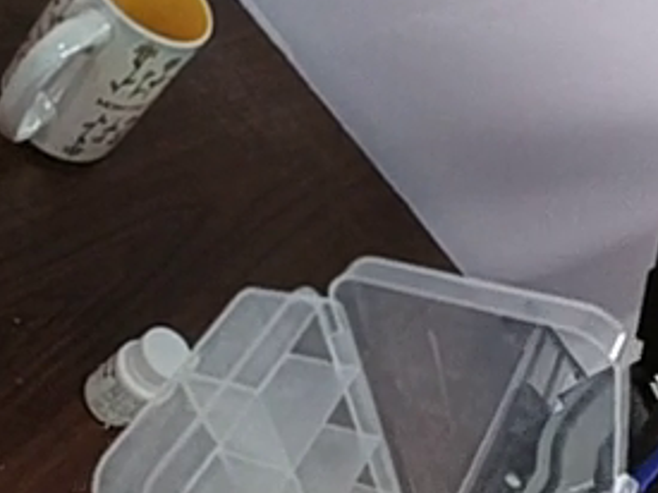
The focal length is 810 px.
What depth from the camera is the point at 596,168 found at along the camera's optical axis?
73.8 cm

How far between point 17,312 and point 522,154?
0.519 m

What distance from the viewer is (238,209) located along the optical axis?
0.585 m

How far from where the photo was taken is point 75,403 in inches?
15.85

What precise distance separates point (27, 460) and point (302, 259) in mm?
289

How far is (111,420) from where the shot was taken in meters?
0.404

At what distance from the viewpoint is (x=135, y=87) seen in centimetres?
44.3

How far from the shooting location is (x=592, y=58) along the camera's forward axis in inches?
27.67

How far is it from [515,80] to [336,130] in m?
0.178

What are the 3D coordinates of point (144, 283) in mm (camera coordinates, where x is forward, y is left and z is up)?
(484, 112, -23)

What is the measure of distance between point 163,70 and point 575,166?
45.1cm

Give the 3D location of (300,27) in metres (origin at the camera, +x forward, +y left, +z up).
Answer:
(0.813, 0.030, 0.227)

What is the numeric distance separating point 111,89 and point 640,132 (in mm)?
496

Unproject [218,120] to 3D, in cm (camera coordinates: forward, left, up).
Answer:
(62.7, 8.7, 9.9)

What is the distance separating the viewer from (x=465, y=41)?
74.8 centimetres

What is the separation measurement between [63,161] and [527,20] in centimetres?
44.9

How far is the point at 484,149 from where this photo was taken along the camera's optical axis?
0.779m

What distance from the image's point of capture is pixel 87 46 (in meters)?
0.399
